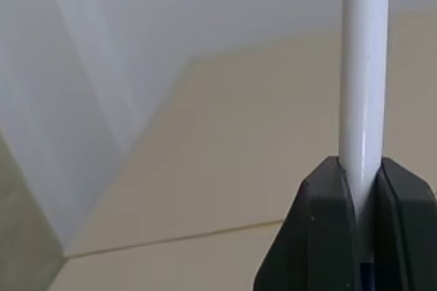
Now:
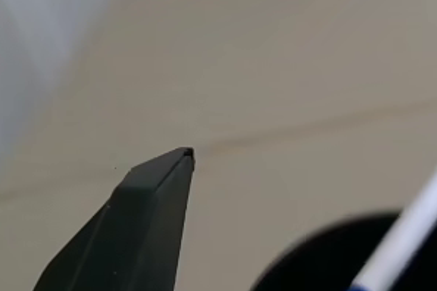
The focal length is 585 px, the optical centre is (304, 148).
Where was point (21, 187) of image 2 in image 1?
[108, 241]
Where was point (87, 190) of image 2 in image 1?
[168, 247]
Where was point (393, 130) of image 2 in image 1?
out of view
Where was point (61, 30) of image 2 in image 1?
[140, 93]
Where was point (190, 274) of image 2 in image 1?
out of view
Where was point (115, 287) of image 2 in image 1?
on the gripper
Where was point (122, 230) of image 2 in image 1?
on the gripper
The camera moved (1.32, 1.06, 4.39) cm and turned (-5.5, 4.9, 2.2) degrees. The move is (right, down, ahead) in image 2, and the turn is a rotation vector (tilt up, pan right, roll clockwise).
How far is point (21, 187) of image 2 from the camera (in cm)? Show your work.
Match in image 1: (108, 241)
Lens distortion: small
Without the rotation = (108, 241) rotated by (5.5, -4.9, -2.2) degrees = (56, 195)
Parallax in x = 56 - 21 = 35 px
Pixels from centre = 56 - 304 = -248 px
Depth = (focal length × move right - pixels from centre × move ahead) / parallax = (585 × 1.32 - (-248) × 4.39) / 35 = (772.2 - (-1088.72)) / 35 = 1860.92 / 35 = 53.2 cm
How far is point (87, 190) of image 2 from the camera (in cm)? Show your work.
Match in image 1: (168, 247)
Lens distortion: small
Without the rotation = (168, 247) rotated by (5.5, -4.9, -2.2) degrees = (119, 198)
Parallax in x = 119 - 87 = 32 px
Pixels from centre = 119 - 304 = -185 px
Depth = (focal length × move right - pixels from centre × move ahead) / parallax = (585 × 1.32 - (-185) × 4.39) / 32 = (772.2 - (-812.15)) / 32 = 1584.35 / 32 = 49.5 cm
